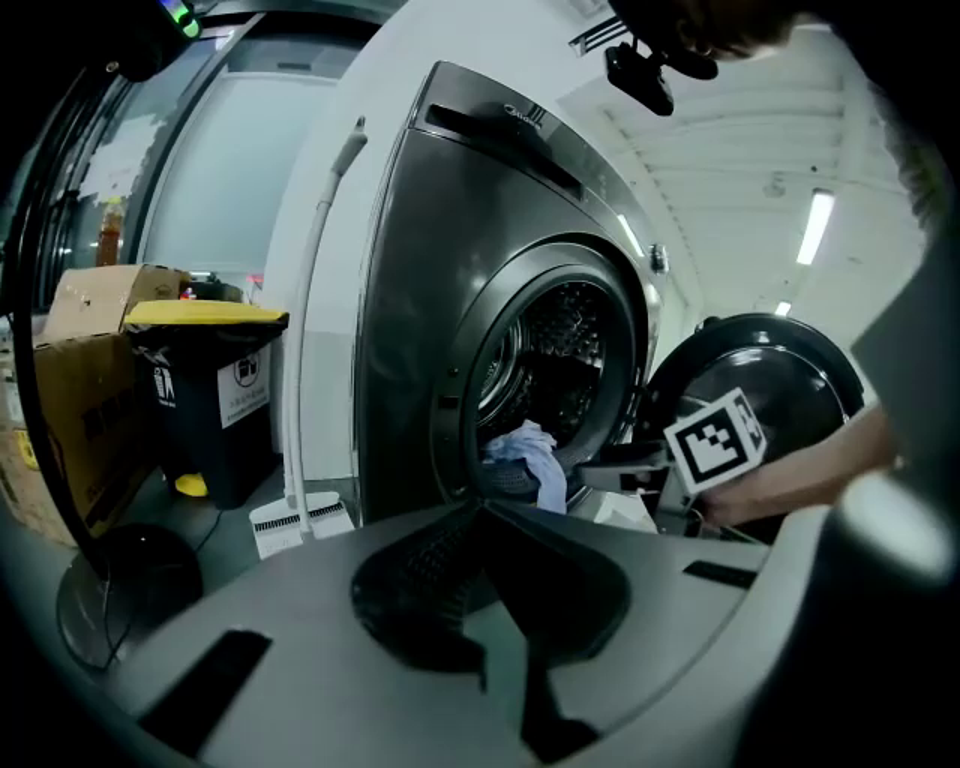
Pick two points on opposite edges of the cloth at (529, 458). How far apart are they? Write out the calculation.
Physical size ≈ 16.0 cm
Endpoints: (501, 435), (566, 488)
Apparent size = √((566 − 501)² + (488 − 435)²) = 84 px
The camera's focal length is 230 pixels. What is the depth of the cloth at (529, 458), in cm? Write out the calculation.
Distance from the camera = focal length × physical size ÷ apparent size = 230 × 16.0 ÷ 84 = 43.8 cm
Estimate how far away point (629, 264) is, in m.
0.288
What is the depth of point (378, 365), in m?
0.168
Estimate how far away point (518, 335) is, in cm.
78.6
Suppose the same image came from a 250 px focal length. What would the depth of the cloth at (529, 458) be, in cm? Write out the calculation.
Distance from the camera = focal length × physical size ÷ apparent size = 250 × 16.0 ÷ 84 = 47.6 cm
